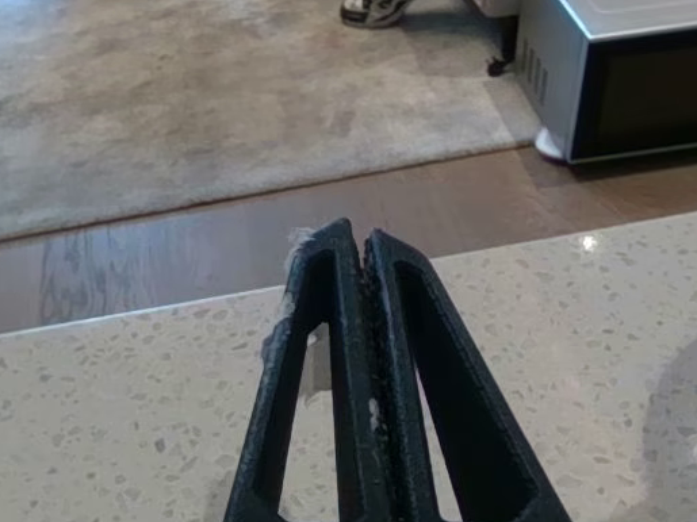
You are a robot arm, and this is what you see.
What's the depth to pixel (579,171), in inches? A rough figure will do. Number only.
67
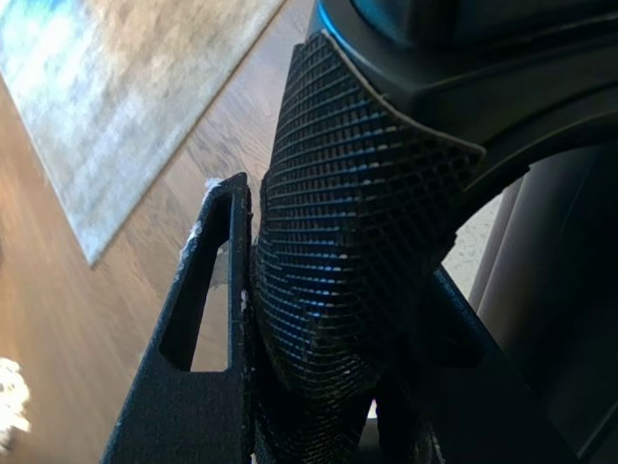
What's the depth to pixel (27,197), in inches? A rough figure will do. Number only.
93
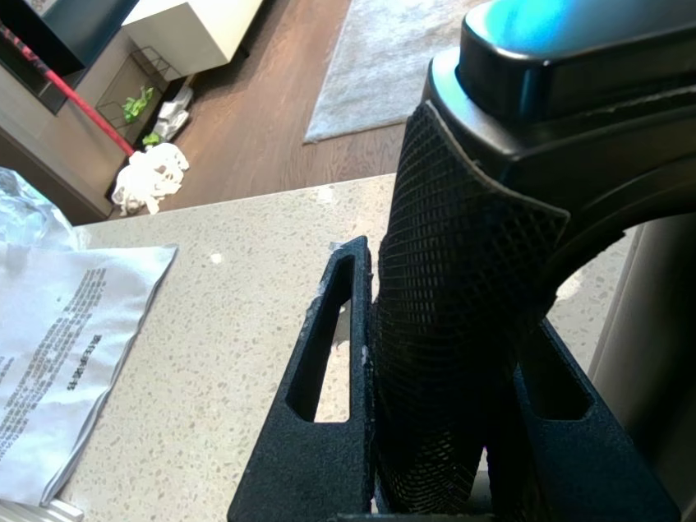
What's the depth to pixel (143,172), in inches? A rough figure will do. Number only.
91
